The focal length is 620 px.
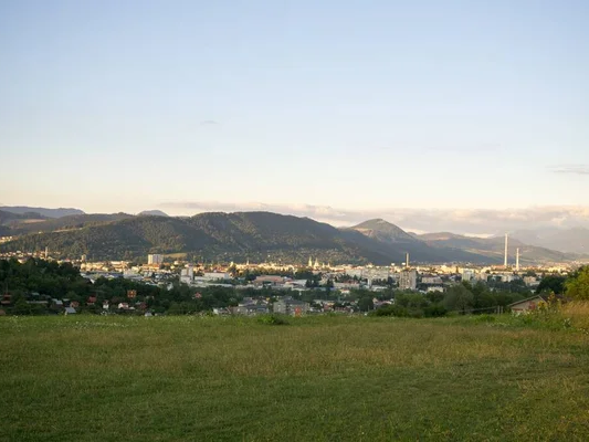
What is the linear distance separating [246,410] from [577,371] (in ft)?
20.9

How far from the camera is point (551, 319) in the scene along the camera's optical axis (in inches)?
819

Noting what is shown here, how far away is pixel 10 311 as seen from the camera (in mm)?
28809

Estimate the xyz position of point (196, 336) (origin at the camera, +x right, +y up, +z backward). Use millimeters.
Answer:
(-2886, -3391, -18169)

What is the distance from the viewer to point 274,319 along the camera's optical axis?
2283 cm

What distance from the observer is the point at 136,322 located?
21.9m

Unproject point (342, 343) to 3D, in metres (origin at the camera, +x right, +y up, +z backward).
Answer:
(1.28, -3.29, -16.63)

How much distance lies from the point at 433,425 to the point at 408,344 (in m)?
8.35

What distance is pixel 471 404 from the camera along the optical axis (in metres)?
9.00

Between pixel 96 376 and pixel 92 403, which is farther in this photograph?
pixel 96 376

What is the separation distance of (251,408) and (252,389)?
1238 mm

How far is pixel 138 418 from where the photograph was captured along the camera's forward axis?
28.2ft

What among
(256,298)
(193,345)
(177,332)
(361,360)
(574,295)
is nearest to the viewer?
(361,360)

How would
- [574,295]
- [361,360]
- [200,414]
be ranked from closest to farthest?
[200,414] → [361,360] → [574,295]

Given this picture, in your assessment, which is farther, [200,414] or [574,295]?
[574,295]

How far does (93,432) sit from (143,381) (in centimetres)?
312

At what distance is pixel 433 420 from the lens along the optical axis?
8.23 meters

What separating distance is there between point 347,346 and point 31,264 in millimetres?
33820

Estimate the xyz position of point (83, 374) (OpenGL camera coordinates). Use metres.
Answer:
(-3.96, -2.87, -11.62)

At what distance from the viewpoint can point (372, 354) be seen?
1400 centimetres

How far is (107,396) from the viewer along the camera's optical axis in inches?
393

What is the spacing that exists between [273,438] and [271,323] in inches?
594

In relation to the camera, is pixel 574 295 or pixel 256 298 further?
pixel 256 298
